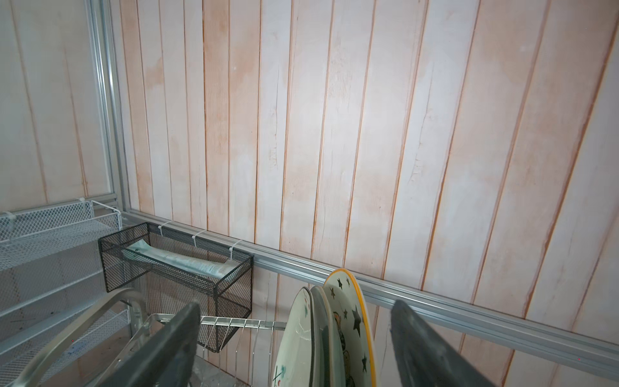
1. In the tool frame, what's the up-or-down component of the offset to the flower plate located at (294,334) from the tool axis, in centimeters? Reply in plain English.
Just 20.5 cm down.
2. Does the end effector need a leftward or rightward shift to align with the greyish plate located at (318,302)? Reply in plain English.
Confirmed: right.
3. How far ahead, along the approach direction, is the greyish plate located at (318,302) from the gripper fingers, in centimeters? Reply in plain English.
Approximately 9.4 cm.
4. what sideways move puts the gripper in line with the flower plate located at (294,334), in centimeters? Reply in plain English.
My estimate is 0.5 cm to the left.
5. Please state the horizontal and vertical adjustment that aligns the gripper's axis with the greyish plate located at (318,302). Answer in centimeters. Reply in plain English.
Move 2.1 cm to the right and 11.4 cm down.
